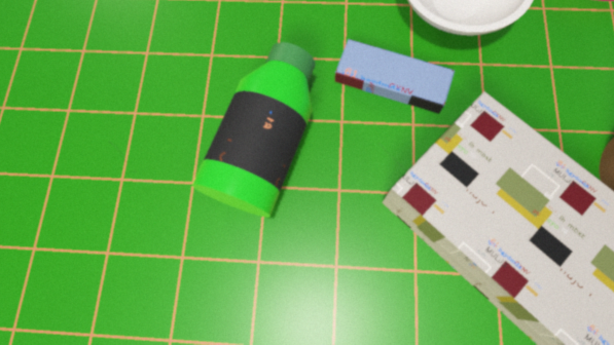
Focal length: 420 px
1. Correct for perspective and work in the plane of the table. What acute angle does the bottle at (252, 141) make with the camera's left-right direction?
69°
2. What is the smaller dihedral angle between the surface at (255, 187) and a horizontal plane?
38°
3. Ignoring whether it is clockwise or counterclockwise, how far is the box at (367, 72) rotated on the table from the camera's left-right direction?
20°
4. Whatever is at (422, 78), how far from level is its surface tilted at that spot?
0°
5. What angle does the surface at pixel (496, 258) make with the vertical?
90°
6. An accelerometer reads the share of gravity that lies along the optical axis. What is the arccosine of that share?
16°
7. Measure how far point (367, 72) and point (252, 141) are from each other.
0.097 m
